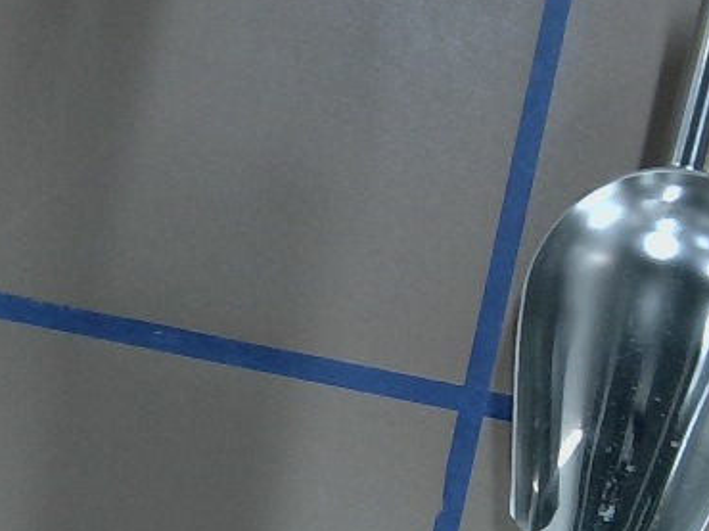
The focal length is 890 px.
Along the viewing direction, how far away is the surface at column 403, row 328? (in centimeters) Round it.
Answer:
Around 34 centimeters.
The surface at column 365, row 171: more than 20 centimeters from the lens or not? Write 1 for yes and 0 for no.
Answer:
1
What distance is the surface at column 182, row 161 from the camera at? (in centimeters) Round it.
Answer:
That's 35 centimeters.
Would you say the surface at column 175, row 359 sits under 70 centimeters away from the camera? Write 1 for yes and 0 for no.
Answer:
1
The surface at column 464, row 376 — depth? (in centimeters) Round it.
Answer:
The camera is 34 centimeters from the surface at column 464, row 376.
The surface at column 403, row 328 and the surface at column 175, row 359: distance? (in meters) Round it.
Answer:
roughly 0.09 meters
